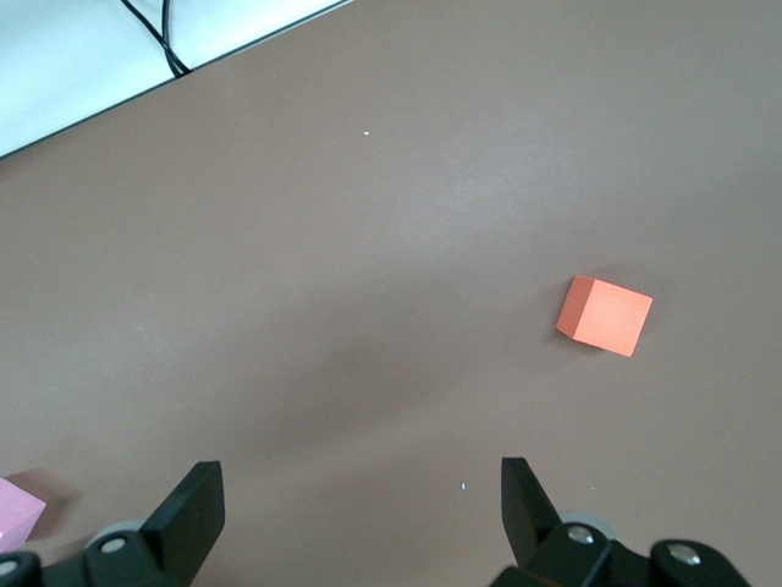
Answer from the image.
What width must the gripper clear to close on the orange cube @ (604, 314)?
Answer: Around 3.0 inches, I'd say.
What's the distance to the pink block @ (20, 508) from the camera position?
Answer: The pink block @ (20, 508) sits about 21.5 inches away.
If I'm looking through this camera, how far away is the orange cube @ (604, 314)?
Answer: About 17.8 inches.
